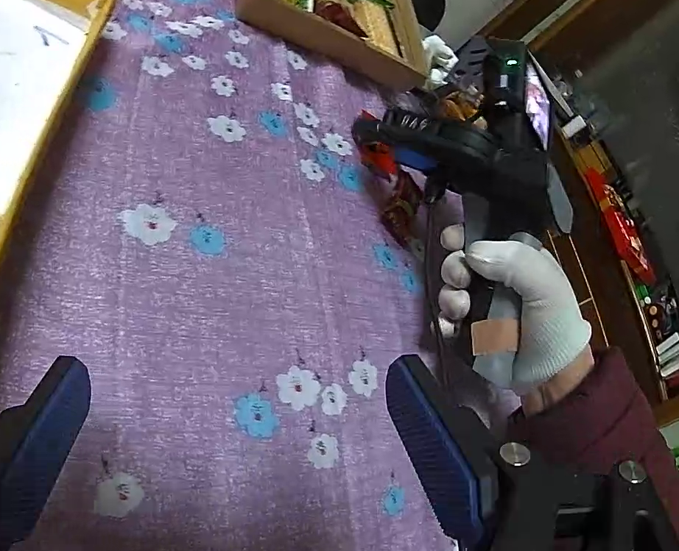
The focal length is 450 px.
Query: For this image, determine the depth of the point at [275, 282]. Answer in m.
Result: 0.239 meters, roughly.
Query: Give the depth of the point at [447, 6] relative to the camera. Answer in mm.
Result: Estimated at 1702 millimeters.
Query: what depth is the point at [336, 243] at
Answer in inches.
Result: About 11.5 inches from the camera.
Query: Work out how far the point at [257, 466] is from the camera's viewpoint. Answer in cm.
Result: Approximately 18.4 centimeters.
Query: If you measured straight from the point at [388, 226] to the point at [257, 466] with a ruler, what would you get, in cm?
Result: Approximately 21.8 centimeters.
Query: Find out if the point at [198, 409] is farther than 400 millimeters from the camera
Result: No.
